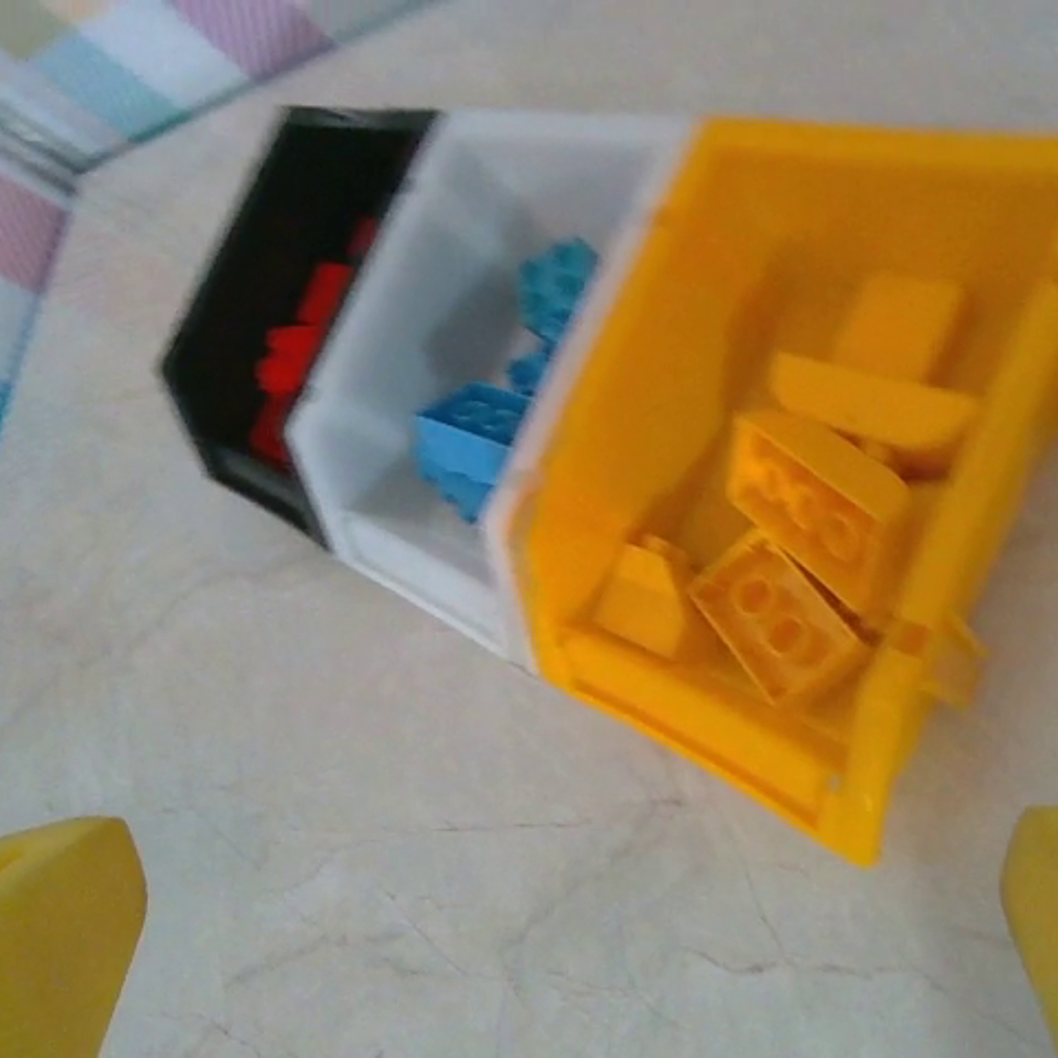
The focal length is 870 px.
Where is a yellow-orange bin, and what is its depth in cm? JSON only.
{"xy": [942, 265], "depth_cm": 25.6}
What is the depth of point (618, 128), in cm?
28.0
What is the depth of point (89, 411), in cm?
60.9
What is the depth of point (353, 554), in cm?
35.4
